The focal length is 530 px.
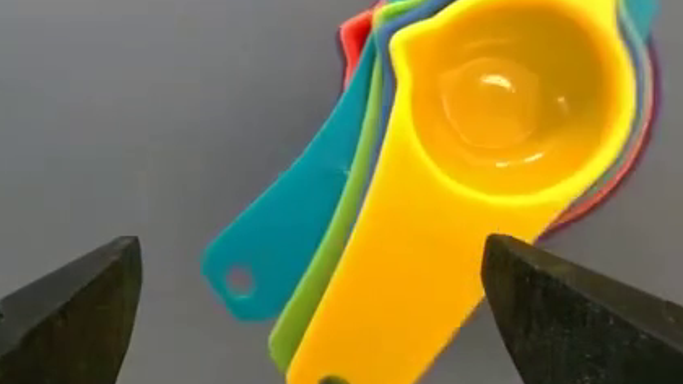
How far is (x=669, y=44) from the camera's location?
0.204 meters

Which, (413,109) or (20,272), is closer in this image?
(413,109)

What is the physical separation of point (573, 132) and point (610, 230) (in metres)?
0.072

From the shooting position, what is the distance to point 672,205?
0.675 feet

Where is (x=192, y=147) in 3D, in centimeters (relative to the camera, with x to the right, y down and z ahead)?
(-6.4, -1.9, 22.2)

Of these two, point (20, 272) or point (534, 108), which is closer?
point (534, 108)

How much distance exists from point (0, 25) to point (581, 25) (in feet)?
0.792

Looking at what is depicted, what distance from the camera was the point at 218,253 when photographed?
0.556ft

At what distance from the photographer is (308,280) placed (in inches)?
6.16

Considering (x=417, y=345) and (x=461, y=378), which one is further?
(x=461, y=378)

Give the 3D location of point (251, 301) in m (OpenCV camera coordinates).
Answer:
(-0.029, 0.035, 0.168)

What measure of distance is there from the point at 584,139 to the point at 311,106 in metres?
0.104

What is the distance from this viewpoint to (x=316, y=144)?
0.154 m

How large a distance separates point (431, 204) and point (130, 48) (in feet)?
0.511

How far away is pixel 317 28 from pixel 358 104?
7.9 centimetres

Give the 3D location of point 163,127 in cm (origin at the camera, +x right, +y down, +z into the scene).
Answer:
(-7.7, -2.8, 22.3)

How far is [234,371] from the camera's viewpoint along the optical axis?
221 millimetres

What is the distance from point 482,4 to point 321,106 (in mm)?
87

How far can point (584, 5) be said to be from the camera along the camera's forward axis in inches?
5.58

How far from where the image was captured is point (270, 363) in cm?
21.9

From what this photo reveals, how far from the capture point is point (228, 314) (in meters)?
0.221
